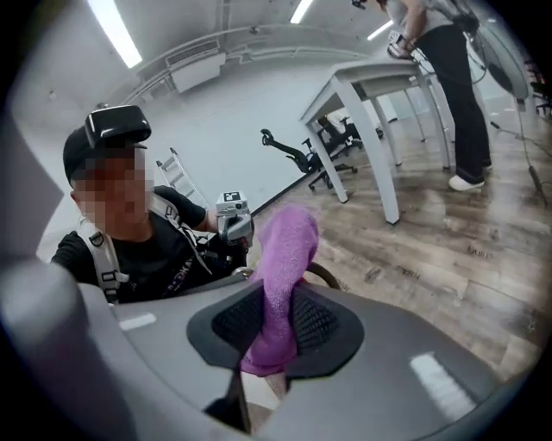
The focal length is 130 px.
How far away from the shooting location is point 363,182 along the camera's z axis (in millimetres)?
1070

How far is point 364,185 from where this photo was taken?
1.015m

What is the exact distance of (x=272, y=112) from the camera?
2.184m

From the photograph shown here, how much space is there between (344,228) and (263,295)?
773 millimetres

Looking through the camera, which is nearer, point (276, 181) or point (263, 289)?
point (263, 289)

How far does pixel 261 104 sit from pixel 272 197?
75.56 inches

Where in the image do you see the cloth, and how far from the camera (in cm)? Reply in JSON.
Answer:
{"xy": [285, 257], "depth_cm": 9.6}

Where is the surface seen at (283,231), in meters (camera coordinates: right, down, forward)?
(0.003, 0.011, 0.104)

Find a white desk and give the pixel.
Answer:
(379, 79)

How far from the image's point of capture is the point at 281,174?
2448 mm

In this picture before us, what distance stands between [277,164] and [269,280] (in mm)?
2533

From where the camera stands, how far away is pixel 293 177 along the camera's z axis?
2.524 metres

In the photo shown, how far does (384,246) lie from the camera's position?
48.0 cm

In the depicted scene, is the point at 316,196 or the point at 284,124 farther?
the point at 284,124

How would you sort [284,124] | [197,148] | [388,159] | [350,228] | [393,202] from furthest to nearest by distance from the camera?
[284,124] > [197,148] > [388,159] > [350,228] > [393,202]

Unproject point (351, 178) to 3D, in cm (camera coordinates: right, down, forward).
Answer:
(79.1, -42.4, 129.3)

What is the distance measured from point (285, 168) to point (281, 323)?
258.3 cm

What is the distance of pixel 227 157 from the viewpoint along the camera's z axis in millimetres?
2136

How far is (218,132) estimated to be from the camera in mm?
2003
